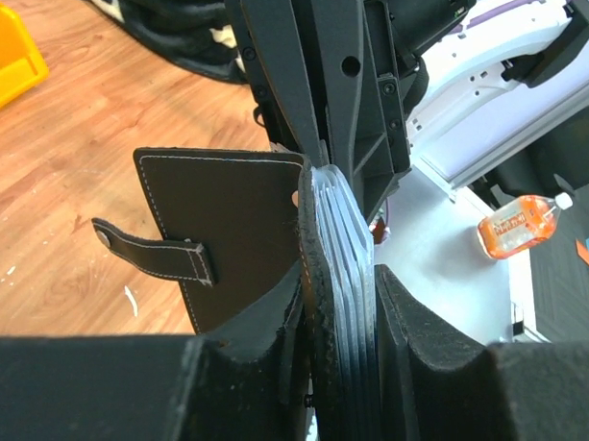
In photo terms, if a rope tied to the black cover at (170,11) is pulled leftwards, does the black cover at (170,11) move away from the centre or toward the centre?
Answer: Away from the centre
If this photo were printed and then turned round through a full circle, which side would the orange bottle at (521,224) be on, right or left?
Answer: Right
